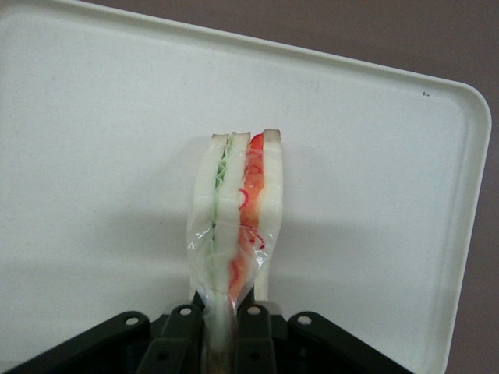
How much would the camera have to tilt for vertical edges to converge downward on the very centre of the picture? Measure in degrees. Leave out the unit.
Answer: 9
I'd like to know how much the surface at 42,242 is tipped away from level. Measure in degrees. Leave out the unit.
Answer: 0
